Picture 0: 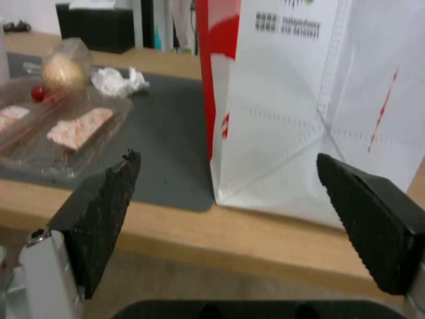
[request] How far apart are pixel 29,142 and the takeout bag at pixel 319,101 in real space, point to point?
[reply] 38.6 cm
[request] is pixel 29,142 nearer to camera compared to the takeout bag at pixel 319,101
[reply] nope
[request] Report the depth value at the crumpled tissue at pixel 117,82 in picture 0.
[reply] 44.9 cm
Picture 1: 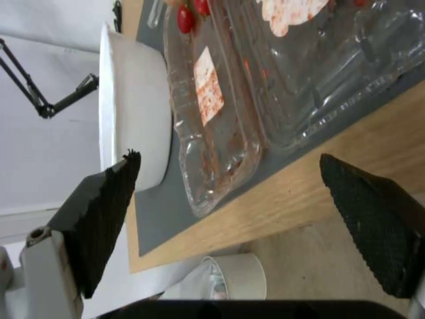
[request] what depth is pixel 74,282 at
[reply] 7.0 cm
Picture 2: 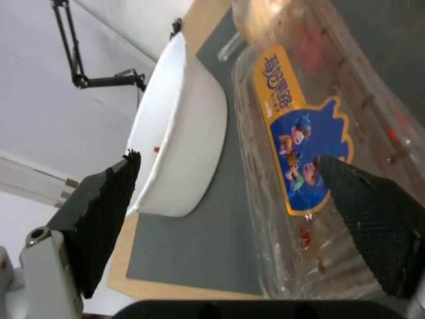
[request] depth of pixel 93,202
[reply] 8.1 cm
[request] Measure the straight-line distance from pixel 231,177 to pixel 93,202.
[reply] 20.3 cm
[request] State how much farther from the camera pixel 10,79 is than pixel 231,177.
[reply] 61.5 cm
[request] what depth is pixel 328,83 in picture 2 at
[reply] 18.3 cm
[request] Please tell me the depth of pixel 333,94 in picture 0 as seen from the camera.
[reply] 19.9 cm
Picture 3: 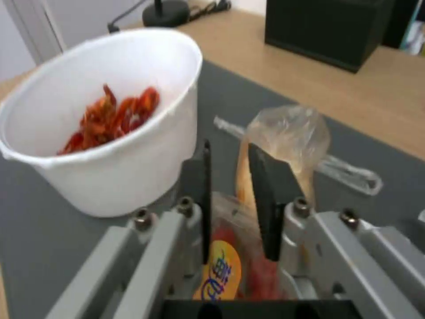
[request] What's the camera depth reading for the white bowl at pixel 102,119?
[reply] 31.9 cm
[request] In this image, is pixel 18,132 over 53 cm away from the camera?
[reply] nope
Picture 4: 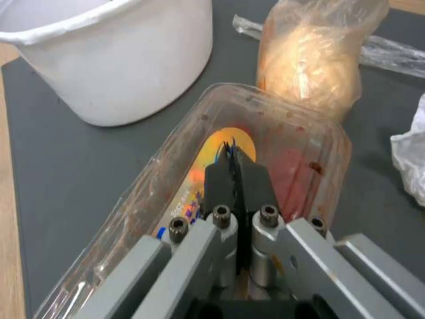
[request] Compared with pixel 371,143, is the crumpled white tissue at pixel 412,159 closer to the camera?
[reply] yep
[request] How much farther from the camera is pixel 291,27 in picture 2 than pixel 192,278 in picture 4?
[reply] 15.8 cm
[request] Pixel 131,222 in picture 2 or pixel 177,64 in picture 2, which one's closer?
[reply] pixel 177,64 in picture 2
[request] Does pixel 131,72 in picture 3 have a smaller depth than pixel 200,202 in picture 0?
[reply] nope
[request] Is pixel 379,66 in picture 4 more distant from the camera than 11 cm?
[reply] yep
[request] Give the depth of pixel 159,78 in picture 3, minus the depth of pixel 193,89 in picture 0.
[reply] -18.3 cm
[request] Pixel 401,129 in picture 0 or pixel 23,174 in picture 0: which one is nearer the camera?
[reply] pixel 401,129 in picture 0
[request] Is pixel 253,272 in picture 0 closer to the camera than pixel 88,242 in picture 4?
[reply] nope
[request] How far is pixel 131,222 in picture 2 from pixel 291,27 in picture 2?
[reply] 51.6 cm
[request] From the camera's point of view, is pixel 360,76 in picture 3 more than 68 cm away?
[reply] nope
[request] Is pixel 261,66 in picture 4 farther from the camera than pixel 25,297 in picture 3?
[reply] nope
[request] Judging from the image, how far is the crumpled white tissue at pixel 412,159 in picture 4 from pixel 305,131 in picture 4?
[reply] 5.8 cm
